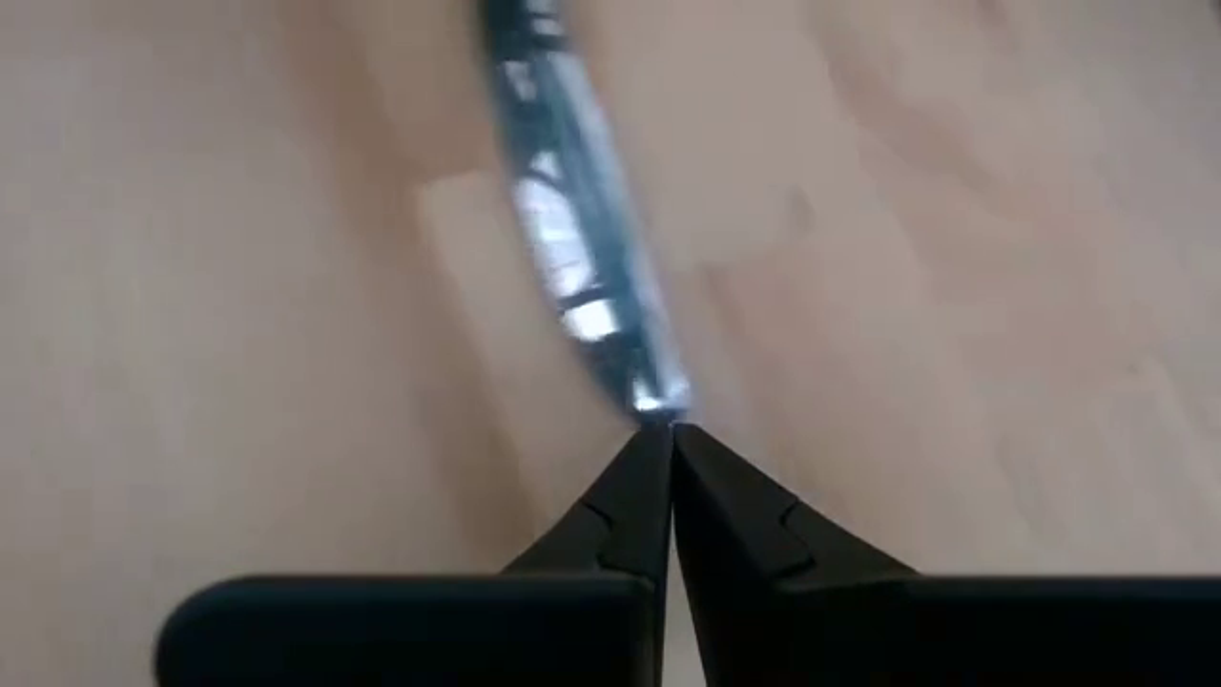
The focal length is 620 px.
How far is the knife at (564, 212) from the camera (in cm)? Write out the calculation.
Actual size ≈ 2.2 cm
Opposite edges: (521, 226), (625, 194)
Apparent size = √((625 − 521)² + (226 − 194)²) = 109 px
Depth = focal length × actual size / apparent size = 620 × 2.2 / 109 = 12.5 cm
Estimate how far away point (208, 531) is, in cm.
10.8
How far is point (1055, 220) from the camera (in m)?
0.14
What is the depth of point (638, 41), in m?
0.13
